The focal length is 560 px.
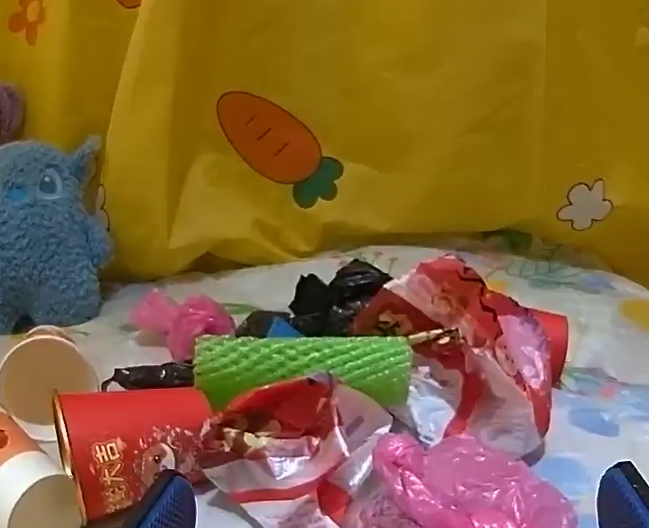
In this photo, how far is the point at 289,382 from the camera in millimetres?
259

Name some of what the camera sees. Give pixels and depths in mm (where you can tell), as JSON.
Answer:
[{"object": "green foam net sleeve", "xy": [303, 368]}, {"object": "red paper cup", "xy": [123, 449], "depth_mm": 244}, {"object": "blue plush", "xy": [19, 241], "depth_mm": 475}]

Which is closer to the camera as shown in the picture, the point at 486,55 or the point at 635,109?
the point at 486,55

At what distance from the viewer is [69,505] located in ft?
0.755

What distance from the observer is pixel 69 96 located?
21.85 inches

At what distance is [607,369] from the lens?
15.50 inches

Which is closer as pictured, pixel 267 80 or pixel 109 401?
pixel 109 401

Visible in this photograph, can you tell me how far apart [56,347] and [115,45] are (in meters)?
0.376

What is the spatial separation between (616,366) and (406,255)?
260 mm

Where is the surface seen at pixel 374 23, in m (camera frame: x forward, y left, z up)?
(0.533, -0.045, 0.251)

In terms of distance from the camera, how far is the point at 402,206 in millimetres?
595

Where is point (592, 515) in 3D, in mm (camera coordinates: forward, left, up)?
(242, -140, -131)

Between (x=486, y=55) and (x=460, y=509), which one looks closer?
(x=460, y=509)

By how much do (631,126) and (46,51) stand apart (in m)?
0.689

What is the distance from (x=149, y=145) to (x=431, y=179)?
0.291 metres

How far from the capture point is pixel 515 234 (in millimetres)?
624

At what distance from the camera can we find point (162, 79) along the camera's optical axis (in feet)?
1.613

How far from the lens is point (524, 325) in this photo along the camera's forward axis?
31.8cm
